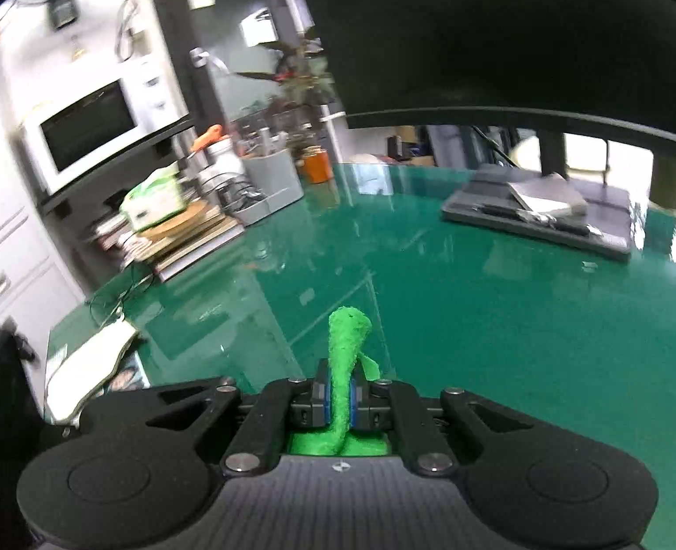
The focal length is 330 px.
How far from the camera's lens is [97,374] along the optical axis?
0.28 meters

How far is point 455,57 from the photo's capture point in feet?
0.90

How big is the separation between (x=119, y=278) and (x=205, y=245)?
8.57 inches

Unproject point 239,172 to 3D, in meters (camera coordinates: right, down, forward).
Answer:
(-0.175, -0.184, 0.548)

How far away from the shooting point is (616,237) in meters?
0.24

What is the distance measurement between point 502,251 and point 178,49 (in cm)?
113.3

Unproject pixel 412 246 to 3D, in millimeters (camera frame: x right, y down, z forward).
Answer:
(78, -31, 338)

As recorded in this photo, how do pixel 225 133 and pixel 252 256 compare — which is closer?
pixel 252 256

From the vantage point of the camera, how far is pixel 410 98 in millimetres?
346

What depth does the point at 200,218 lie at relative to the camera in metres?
0.46

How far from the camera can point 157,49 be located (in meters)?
0.77

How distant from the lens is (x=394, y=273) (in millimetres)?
308

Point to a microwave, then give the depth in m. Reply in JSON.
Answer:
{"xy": [87, 128], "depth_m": 0.633}

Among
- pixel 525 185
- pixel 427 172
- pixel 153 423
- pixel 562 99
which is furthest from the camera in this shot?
pixel 427 172

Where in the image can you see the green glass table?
[474, 321]

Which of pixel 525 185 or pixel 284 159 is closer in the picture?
pixel 525 185

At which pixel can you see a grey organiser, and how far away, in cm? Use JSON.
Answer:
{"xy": [272, 189], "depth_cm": 52.9}

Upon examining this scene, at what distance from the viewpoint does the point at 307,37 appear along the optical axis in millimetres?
557

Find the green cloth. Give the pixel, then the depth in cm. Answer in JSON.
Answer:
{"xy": [347, 343], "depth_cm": 12.3}

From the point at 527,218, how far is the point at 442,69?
18.4 centimetres

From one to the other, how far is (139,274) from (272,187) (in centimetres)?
27.5
